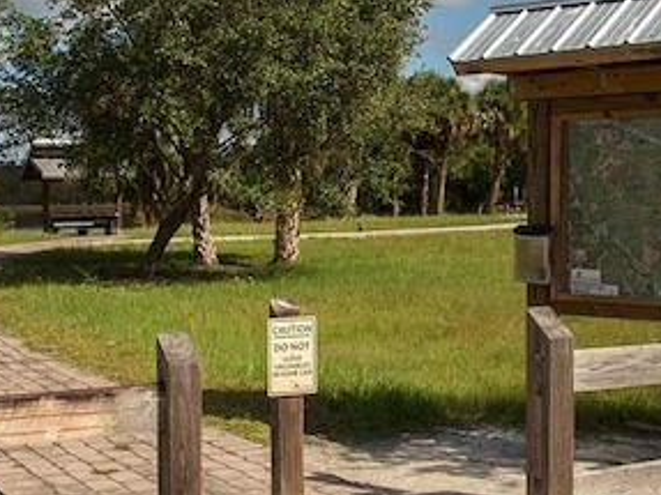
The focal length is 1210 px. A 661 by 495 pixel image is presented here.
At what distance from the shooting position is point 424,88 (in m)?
24.6

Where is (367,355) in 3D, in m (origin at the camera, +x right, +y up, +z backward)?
(0.36, -1.07, -12.02)

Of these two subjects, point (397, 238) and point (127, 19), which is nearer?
point (127, 19)

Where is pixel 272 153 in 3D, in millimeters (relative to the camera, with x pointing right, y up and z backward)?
(-1011, 1659, -21296)

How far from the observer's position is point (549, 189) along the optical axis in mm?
7645

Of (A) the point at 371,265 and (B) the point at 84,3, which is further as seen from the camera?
(A) the point at 371,265

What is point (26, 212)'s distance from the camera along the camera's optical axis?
53203 millimetres

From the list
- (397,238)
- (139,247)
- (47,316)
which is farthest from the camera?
(397,238)

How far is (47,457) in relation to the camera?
7598 mm

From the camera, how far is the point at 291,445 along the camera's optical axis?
17.9ft

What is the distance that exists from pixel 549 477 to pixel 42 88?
694 inches

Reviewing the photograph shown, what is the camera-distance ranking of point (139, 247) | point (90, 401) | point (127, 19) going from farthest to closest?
point (139, 247), point (127, 19), point (90, 401)

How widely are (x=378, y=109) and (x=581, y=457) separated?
547 inches

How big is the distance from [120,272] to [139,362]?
11.1m

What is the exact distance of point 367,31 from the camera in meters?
20.5

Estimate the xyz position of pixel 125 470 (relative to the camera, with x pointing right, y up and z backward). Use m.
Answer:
(-1.23, -1.34, -7.29)

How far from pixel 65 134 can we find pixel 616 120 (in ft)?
51.2

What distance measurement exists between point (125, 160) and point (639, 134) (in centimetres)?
1503

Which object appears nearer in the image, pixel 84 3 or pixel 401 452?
pixel 401 452

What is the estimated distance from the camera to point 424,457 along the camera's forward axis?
7822 millimetres

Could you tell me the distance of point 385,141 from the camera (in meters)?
22.7

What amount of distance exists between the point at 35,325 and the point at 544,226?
8871 mm

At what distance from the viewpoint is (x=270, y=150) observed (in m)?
21.3
